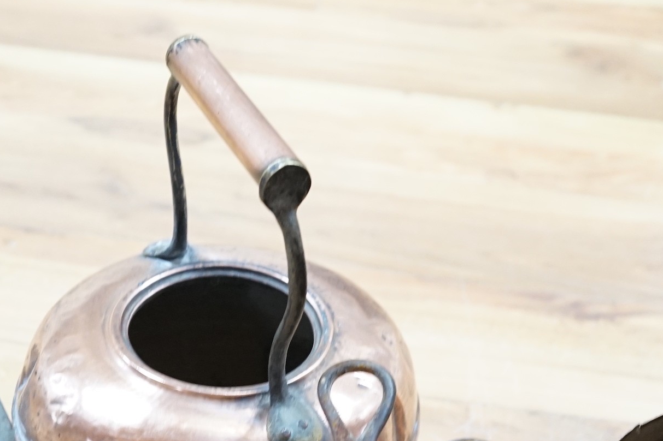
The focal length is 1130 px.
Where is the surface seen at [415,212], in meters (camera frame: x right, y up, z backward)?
(0.08, 0.01, -1.15)

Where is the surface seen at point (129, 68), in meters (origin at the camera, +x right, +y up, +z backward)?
(-0.24, 0.18, -1.33)

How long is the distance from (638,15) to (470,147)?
0.41 metres

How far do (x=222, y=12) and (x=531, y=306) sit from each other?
0.62 metres

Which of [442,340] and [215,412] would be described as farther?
[442,340]

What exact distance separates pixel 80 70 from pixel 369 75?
0.34m

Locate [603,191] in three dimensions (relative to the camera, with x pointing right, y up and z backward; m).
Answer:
(0.29, 0.03, -1.19)

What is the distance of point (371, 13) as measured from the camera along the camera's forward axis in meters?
1.47

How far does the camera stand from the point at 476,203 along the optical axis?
3.84 ft

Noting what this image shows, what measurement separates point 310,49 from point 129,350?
86 cm

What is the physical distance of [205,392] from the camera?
0.55 meters

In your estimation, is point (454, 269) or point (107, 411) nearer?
point (107, 411)

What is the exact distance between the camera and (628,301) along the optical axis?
1.06m

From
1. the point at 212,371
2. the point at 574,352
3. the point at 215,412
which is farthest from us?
the point at 574,352

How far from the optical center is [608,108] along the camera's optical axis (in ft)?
4.32

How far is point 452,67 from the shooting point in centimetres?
138

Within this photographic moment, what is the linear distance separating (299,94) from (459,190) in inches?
9.4

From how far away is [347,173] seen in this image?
3.92 ft

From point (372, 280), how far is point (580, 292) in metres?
0.20

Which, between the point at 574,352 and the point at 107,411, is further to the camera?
the point at 574,352

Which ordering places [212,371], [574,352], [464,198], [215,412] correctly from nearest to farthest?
[215,412], [212,371], [574,352], [464,198]

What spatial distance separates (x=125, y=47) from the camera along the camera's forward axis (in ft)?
4.48

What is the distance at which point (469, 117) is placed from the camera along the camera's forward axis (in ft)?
4.25
